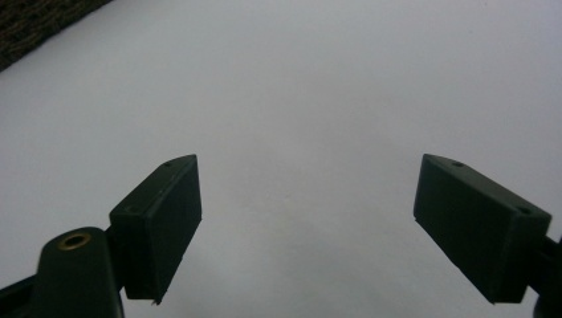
Query: The spot at pixel 232,31 is further than the spot at pixel 332,137 by how much? [cm] Digits only.
Result: 6.0
Query: Range to the spot at pixel 316,65? [cm] Digits only.
Result: 22.8
Query: The spot at pixel 204,141 is how far from the camera? [cm] Digits only.
Result: 20.6
Query: Depth to the spot at pixel 297,147, please. [cm] Digits only.
Result: 19.6
Query: The spot at pixel 316,76 and the spot at pixel 508,44: distance? [cm] Digits only.
Result: 14.9
